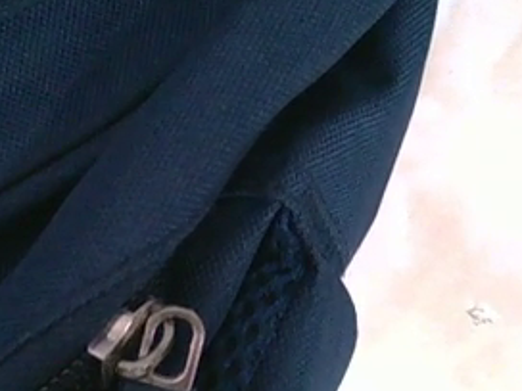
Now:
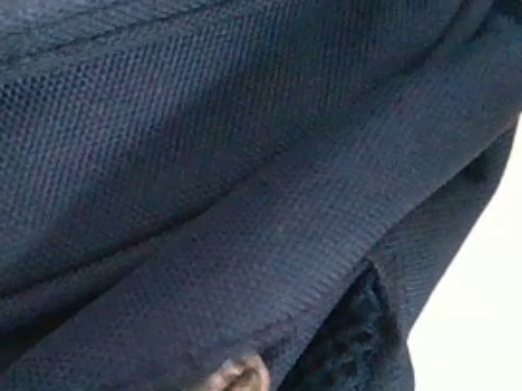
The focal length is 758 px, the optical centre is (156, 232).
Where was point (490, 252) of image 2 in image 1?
[502, 159]
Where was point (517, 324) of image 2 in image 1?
out of view
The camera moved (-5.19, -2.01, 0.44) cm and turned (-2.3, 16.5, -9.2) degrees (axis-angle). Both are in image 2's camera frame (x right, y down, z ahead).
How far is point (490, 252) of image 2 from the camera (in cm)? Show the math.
Same point in image 1: (502, 159)
Lens distortion: small
Corrected for the turn = (502, 159) rotated by (2.3, -16.5, 9.2) degrees = (273, 171)
Parallax in x = 273 - 490 = -217 px
Pixels from centre = 273 - 156 = 117 px
Depth = (focal length * move right - pixels from centre * move ahead) / parallax = (758 * (-5.19) - 117 * 0.44) / (-217) = (-3934.02 - 51.48) / (-217) = -3985.5 / (-217) = 18.4 cm
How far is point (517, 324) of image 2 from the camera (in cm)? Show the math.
Same point in image 1: out of view, so can't triangulate
Estimated depth ≈ 18.9 cm
